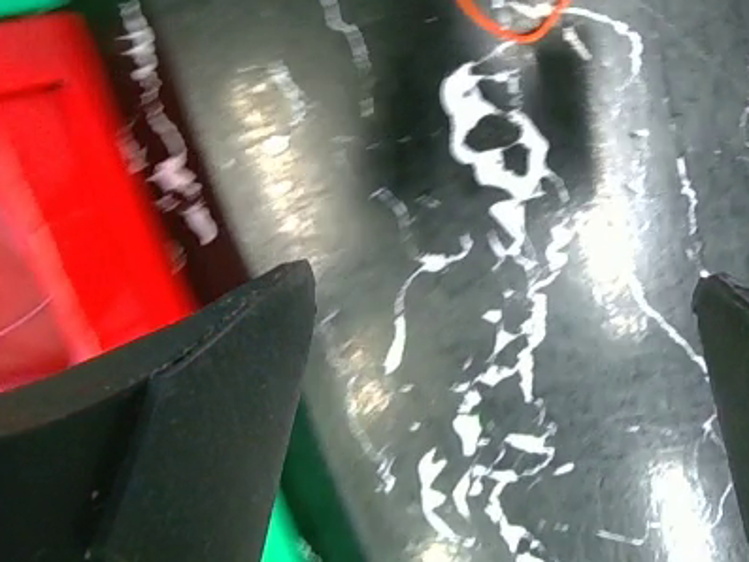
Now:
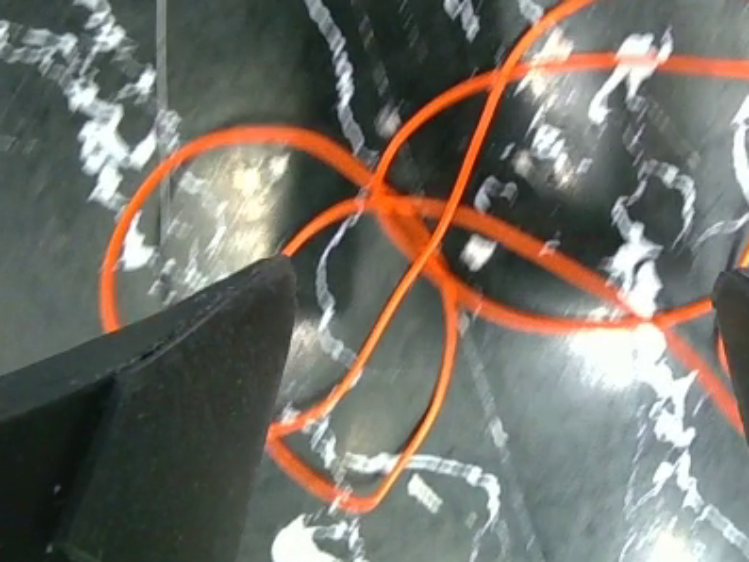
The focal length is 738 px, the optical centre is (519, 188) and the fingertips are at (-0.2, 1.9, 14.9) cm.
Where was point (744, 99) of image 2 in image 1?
out of view
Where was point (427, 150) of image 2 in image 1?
out of view
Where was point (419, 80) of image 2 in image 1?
out of view
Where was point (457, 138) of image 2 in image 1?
out of view
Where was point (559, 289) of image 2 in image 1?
out of view
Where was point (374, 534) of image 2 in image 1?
[531, 85]
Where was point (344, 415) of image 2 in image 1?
out of view
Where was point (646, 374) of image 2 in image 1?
out of view
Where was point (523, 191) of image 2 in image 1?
out of view
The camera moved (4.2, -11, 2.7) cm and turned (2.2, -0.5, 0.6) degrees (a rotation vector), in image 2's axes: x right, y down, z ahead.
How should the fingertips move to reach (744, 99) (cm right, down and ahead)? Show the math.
Same point in image 1: out of view, so can't triangulate
Depth by eye ≈ 16.7 cm
Right of the camera = (x − centre x) × depth ÷ focal length = (744 − 519) × 16.7 ÷ 738 = 5.1 cm
Down from the camera = (y − centre y) × depth ÷ focal length = (99 − 188) × 16.7 ÷ 738 = -2.0 cm
Offset = (right, down, depth) − fingertips = (5.1, -2.0, 16.7) − (-0.2, 1.9, 14.9) = (5.3, -3.9, 1.8) cm
Between the fingers? no
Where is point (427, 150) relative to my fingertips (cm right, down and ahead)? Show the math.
Same point in image 1: out of view, so can't triangulate
Depth by eye ≈ 16.3 cm
Right of the camera = (x − centre x) × depth ÷ focal length = (427 − 519) × 16.3 ÷ 738 = -2.0 cm
Down from the camera = (y − centre y) × depth ÷ focal length = (150 − 188) × 16.3 ÷ 738 = -0.8 cm
Offset = (right, down, depth) − fingertips = (-2.0, -0.8, 16.3) − (-0.2, 1.9, 14.9) = (-1.8, -2.7, 1.4) cm
Between the fingers? no
